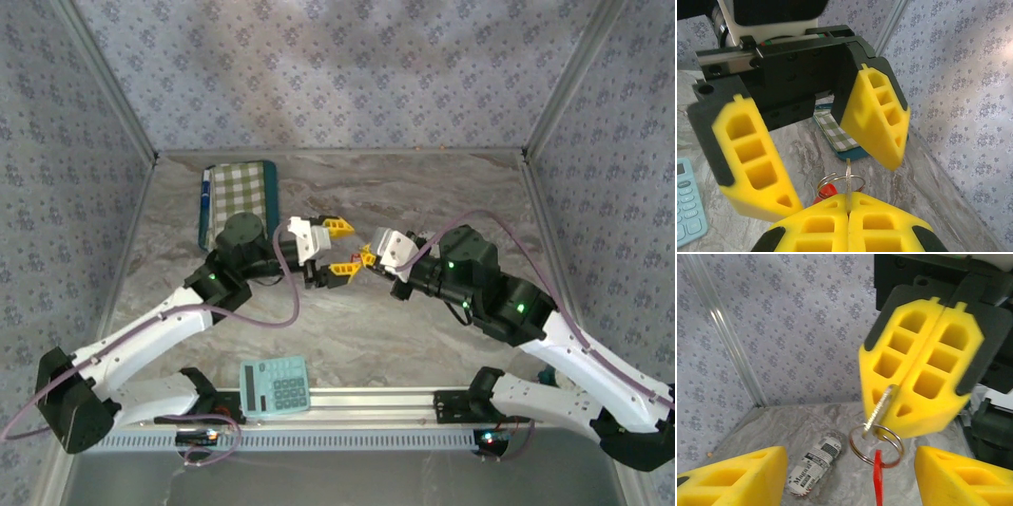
- If I'm looking through this camera, how far away is the printed roll at (x=814, y=462)? Roughly is fine.
- 48cm
- Find how much deeper the point at (x=715, y=339) is than the flat metal blade at (x=879, y=409) in this image. Roughly is fine.
- 64cm
- depth of the point at (x=714, y=414)
Roughly is fine.
- 69cm
- In this image, is the point at (x=891, y=288) over 9cm away from the camera?
- yes
- What's the camera's distance to the point at (x=963, y=463)? Roughly is fine.
- 7cm
- Camera-to-point at (x=717, y=309) range? Roughly is fine.
- 70cm
- Report the point-to-point distance between the printed roll at (x=814, y=462) and the flat metal blade at (x=879, y=409). Roughly is fine.
- 45cm
